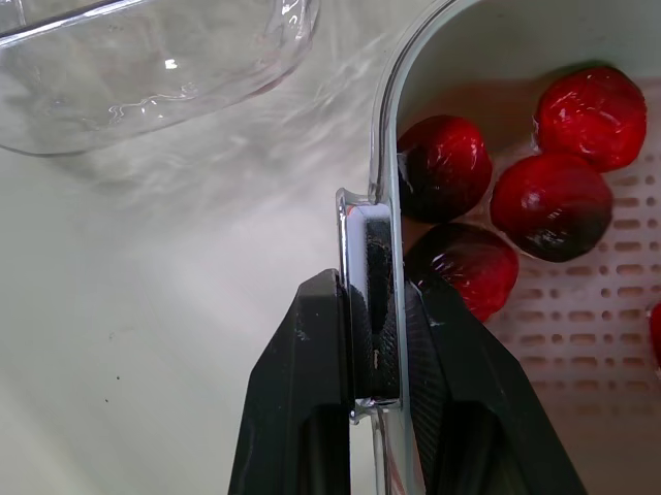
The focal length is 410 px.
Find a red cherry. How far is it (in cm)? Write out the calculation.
Location: (591, 118)
Opposite edges: (579, 155), (611, 68)
Apparent size = sqrt((611 - 579)**2 + (155 - 68)**2) = 93 px
Actual size ~ 2.7 cm
Depth = focal length * actual size / apparent size = 410 * 2.7 / 93 = 11.9 cm
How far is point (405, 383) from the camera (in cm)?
7.5
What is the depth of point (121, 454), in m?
0.160
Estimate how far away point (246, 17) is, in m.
0.176
